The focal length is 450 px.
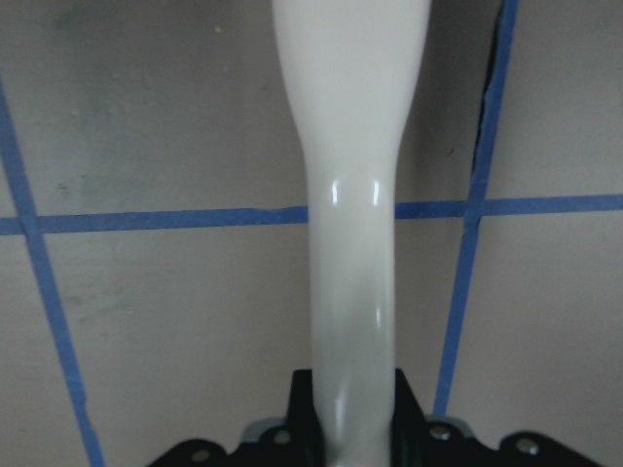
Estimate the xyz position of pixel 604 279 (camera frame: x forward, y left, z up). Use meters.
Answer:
(0.282, -0.182, -0.029)

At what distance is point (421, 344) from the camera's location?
0.955 ft

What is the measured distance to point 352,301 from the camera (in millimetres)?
117

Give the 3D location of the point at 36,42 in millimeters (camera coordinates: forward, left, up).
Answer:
(200, 123, 85)

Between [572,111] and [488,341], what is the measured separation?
0.488 ft

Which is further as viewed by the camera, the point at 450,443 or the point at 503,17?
the point at 503,17

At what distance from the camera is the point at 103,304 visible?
0.26 meters

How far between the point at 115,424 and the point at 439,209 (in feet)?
0.81

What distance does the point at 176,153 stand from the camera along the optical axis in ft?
0.74

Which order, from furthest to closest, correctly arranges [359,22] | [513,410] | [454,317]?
1. [513,410]
2. [454,317]
3. [359,22]

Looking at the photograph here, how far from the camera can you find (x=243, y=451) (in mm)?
110

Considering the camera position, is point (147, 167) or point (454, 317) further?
point (454, 317)

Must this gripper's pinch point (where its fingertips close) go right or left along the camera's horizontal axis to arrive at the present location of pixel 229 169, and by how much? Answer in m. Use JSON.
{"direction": "left", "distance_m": 0.055}

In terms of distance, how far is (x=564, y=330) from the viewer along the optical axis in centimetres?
29.6

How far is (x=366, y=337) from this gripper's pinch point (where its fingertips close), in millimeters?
52

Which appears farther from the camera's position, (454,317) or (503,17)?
(454,317)

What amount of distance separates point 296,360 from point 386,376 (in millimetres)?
175

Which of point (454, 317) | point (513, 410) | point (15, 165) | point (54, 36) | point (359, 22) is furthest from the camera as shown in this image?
point (513, 410)

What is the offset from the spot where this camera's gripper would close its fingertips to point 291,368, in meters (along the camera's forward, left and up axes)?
(0.130, 0.026, -0.029)

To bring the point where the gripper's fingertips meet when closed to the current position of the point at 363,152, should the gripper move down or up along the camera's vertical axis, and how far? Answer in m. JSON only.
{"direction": "up", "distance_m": 0.078}

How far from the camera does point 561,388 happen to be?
0.32m

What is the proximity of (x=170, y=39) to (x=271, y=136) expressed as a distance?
0.06 meters

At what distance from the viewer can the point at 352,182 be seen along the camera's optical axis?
11.5cm

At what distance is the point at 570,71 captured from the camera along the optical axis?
223mm

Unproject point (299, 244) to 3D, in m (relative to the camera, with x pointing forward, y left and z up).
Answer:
(0.253, 0.008, -0.006)

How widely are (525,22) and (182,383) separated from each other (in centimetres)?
27.7

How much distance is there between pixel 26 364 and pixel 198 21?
8.78 inches
